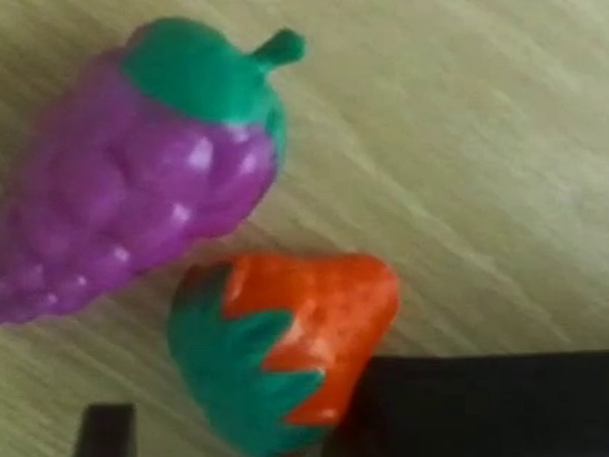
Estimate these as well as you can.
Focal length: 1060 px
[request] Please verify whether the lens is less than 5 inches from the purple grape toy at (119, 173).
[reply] No
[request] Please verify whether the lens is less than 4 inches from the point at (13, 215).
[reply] No
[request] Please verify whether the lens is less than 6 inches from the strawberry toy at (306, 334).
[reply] No
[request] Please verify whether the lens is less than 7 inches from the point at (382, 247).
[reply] No
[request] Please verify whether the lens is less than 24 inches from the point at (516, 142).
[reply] Yes
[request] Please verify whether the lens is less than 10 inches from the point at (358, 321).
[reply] Yes
